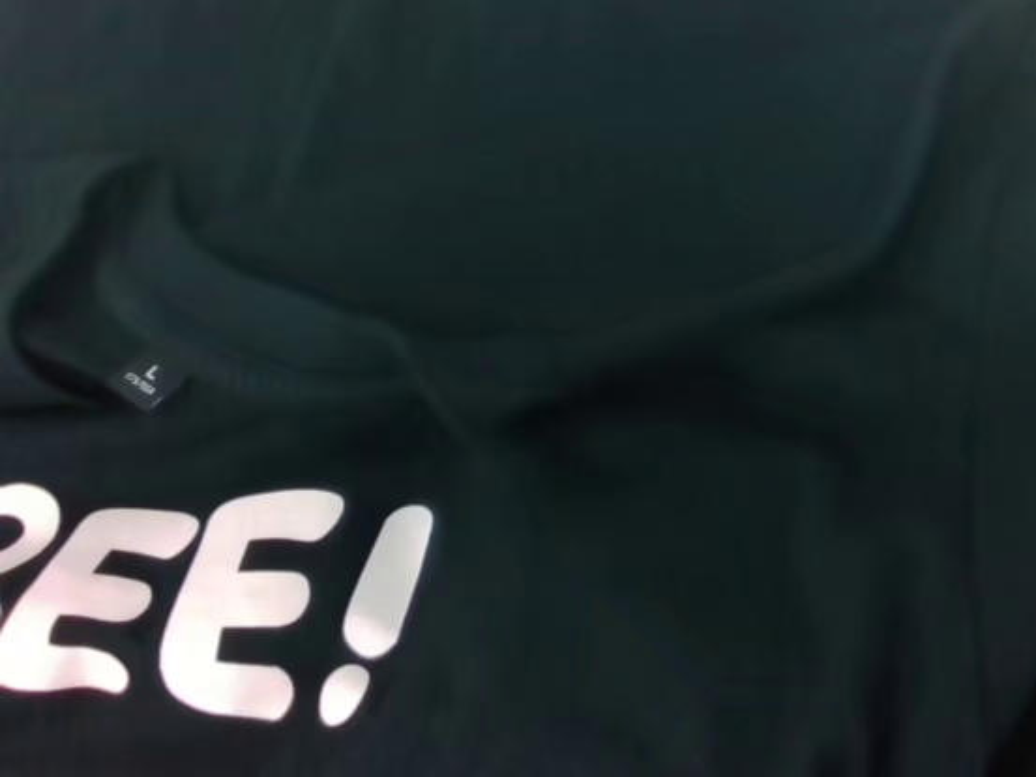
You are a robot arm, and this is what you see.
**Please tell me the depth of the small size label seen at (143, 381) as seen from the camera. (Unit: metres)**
About 0.32 m from the camera.

